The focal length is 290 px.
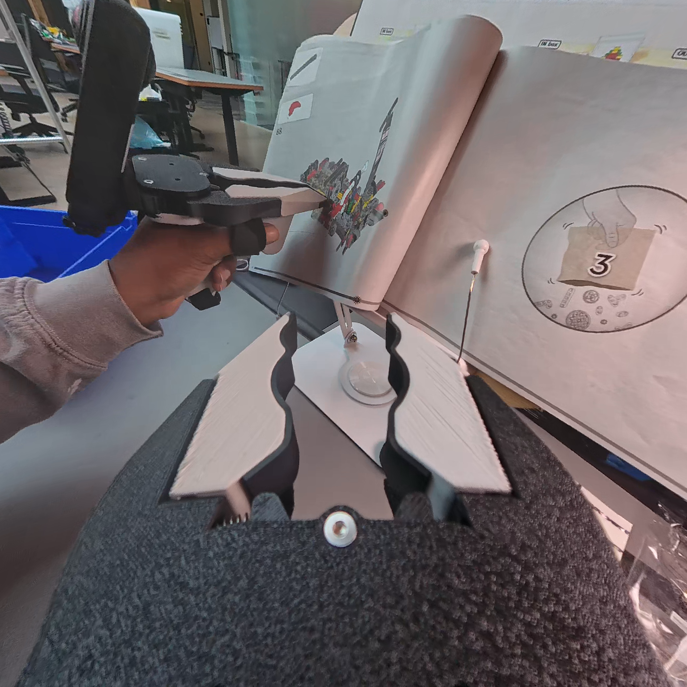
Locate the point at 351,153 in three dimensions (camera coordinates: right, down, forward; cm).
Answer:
(0.7, -16.1, 24.4)

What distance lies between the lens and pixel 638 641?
4.3 centimetres

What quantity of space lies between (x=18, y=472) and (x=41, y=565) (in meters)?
0.10

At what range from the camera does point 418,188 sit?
0.21 m

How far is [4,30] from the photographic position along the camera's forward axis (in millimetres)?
1437

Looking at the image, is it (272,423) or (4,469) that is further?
(4,469)

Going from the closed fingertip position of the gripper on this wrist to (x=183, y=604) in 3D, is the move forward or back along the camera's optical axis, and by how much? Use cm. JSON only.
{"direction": "back", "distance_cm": 11.0}

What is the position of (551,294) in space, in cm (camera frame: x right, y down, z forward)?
(14.2, -3.4, 19.7)

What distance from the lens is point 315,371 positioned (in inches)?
16.27

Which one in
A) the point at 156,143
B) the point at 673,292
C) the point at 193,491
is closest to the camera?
the point at 193,491

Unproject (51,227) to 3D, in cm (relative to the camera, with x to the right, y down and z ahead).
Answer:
(-48.5, -19.2, 47.9)

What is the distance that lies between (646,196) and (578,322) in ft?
0.26

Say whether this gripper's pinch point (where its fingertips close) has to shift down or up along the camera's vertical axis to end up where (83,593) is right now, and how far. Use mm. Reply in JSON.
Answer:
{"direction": "down", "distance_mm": 55}

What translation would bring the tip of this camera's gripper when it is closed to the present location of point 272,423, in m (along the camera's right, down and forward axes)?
(-0.019, 0.036, -0.076)

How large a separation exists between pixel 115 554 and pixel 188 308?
19.58 inches

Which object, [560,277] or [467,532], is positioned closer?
[467,532]

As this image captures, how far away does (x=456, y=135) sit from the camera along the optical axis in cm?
20.5

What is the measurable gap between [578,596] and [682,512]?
1.390 ft

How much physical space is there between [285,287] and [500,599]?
0.55m

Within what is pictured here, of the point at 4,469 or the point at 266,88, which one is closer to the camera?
the point at 4,469

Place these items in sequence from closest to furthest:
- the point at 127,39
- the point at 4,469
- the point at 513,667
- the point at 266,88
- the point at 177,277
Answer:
the point at 513,667 < the point at 127,39 < the point at 177,277 < the point at 4,469 < the point at 266,88

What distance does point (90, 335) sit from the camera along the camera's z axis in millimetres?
222

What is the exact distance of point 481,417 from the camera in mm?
79

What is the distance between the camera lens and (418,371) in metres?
0.10

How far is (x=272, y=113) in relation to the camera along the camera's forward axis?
16.178 ft

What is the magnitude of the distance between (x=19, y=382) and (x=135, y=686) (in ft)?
0.92

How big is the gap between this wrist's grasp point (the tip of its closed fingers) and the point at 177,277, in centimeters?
16.1
